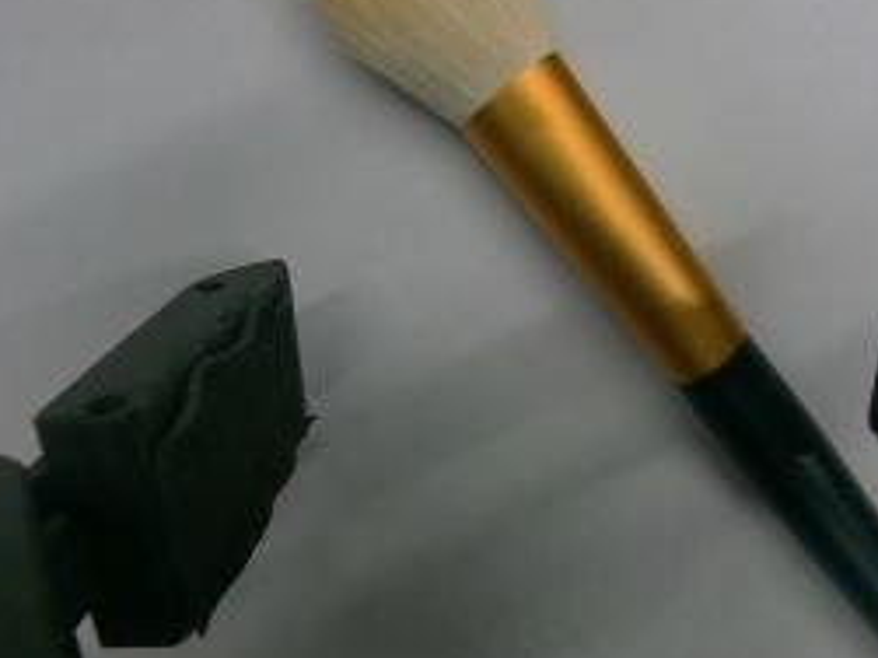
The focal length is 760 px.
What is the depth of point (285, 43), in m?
0.103
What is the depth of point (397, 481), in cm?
10.9
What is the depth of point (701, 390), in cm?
10.8
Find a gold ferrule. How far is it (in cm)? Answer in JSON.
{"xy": [540, 138], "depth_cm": 10.0}
